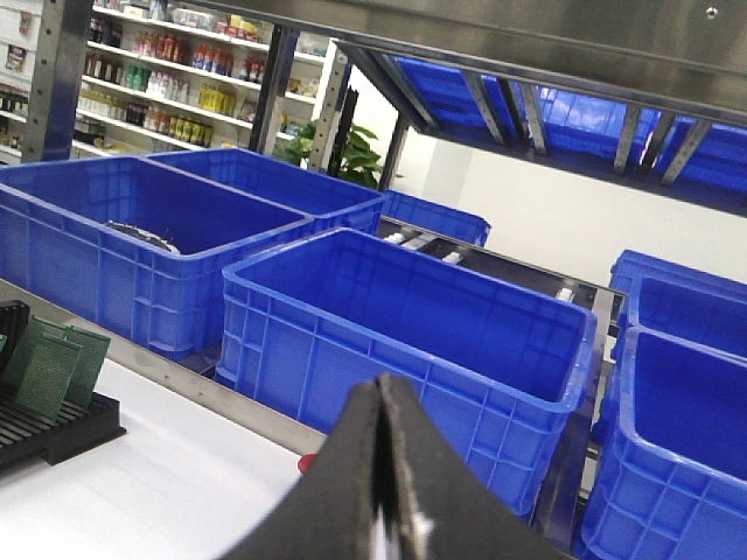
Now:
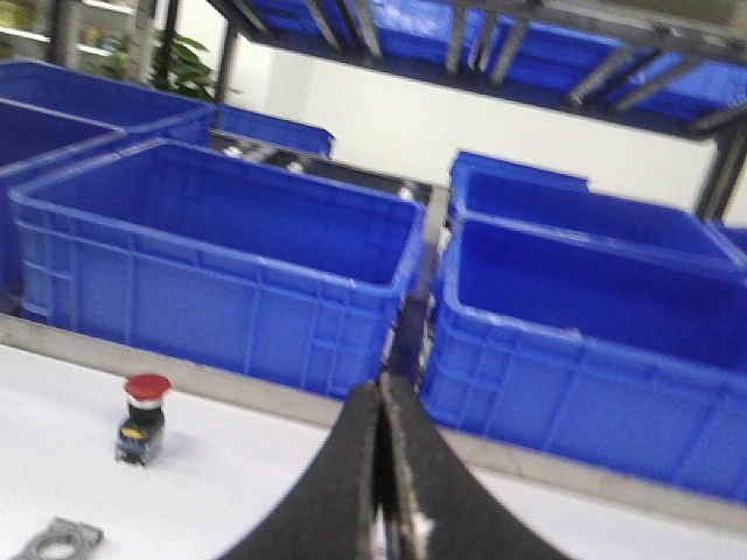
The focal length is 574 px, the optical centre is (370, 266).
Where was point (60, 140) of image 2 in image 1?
[260, 223]
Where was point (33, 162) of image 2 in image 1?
[240, 244]
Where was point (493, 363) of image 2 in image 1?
[673, 508]
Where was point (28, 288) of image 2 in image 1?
[223, 355]
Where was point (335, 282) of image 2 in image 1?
[503, 390]
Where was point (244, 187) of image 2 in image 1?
[411, 277]
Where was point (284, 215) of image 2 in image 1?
[446, 307]
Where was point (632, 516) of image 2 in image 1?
out of view
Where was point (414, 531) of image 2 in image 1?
on the gripper
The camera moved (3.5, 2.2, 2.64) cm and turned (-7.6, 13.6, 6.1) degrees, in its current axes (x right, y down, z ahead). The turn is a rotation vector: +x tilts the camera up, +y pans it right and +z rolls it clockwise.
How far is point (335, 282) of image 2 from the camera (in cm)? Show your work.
In image 1: (503, 390)
Lens distortion: small
Without the rotation = (503, 390) rotated by (7.6, -13.6, -6.1) degrees = (371, 303)
Disparity in x = 371 - 335 = 36 px
Pixels from centre = 371 - 370 = 1 px
Depth = (focal length * move right - pixels from centre * move ahead) / disparity = (574 * 3.5 - 1 * 2.64) / 36 = (2009 - 2.64) / 36 = 2006.36 / 36 = 55.7 cm
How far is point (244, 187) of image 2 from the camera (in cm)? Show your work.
In image 1: (411, 277)
Lens distortion: small
Without the rotation = (411, 277) rotated by (7.6, -13.6, -6.1) degrees = (270, 203)
Disparity in x = 270 - 244 = 26 px
Pixels from centre = 270 - 370 = -100 px
Depth = (focal length * move right - pixels from centre * move ahead) / disparity = (574 * 3.5 - (-100) * 2.64) / 26 = (2009 - (-264)) / 26 = 2273 / 26 = 87.4 cm
